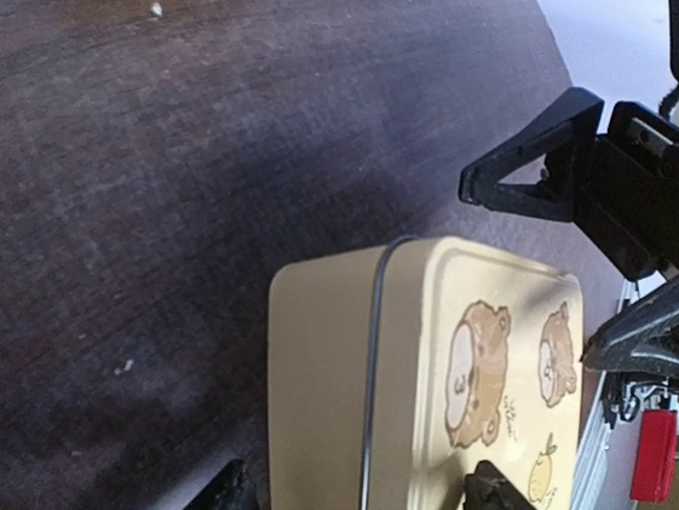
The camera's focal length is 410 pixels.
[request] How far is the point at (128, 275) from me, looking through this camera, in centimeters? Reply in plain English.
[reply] The point at (128, 275) is at a depth of 10.1 cm.
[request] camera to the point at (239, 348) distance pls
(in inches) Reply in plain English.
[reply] The point at (239, 348) lies at roughly 4.7 in from the camera.
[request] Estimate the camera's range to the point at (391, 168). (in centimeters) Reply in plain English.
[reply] The camera is separated from the point at (391, 168) by 17.7 cm.
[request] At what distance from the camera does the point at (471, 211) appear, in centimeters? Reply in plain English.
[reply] Relative to the camera, the point at (471, 211) sits at a depth of 21.7 cm.
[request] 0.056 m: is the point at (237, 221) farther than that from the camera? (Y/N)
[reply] Y
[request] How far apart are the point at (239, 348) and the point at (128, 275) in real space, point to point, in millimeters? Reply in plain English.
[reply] The distance from the point at (239, 348) to the point at (128, 275) is 40 mm.
